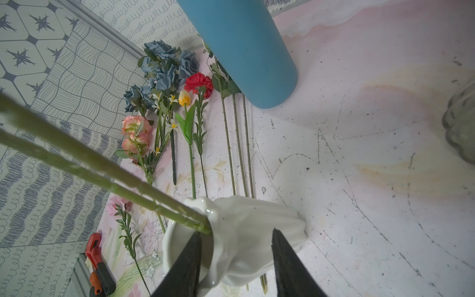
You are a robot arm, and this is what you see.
Is the claim 'the yellow tulip at [185, 96] is nearer the camera than the white vase at [243, 219]' true? no
To make the white vase at [243, 219] as far from the camera as the red carnation at [198, 79], which way would the white vase at [243, 219] need to move, toward the camera or away from the camera? away from the camera
